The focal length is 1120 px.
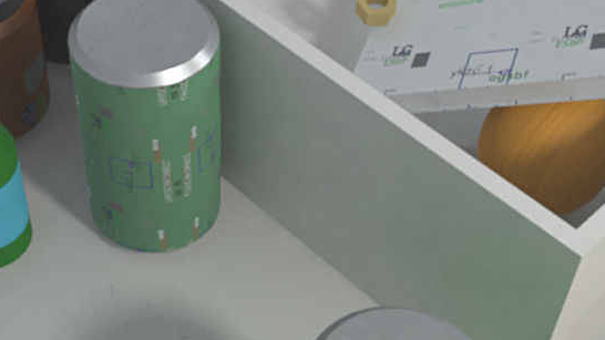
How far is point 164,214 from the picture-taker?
1.744 ft

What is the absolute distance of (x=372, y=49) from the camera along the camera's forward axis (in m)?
0.601

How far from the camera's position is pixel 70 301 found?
53.6cm

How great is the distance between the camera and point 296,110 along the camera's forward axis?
1.664 ft

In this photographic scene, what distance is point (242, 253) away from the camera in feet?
1.841

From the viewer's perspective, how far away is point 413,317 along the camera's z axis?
393mm

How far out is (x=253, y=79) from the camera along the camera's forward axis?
0.520 meters

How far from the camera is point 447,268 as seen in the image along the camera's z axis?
0.486 m
